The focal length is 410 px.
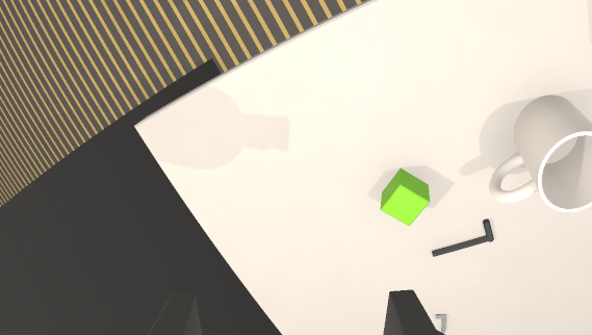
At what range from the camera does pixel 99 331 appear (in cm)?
56.1

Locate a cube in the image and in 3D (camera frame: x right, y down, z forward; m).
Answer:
(405, 197), at (0.094, 0.025, 0.339)

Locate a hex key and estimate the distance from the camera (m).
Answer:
(468, 242), 0.378 m

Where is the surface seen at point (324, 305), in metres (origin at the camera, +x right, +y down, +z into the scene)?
(0.035, 0.167, 0.473)

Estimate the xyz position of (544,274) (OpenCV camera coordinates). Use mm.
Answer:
(275, 118, 381)

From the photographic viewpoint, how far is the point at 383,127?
1.140ft

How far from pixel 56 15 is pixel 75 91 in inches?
11.55

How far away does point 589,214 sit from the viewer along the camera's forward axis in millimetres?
336

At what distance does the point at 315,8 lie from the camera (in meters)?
1.021

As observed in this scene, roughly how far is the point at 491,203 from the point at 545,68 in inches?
5.40

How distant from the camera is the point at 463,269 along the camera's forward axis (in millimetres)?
402

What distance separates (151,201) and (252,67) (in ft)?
1.684

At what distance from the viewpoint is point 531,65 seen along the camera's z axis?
0.289m

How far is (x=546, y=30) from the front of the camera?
272 millimetres

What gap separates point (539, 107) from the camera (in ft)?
0.941

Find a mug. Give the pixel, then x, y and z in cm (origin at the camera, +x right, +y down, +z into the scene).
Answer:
(567,166), at (23.8, 0.0, 30.1)
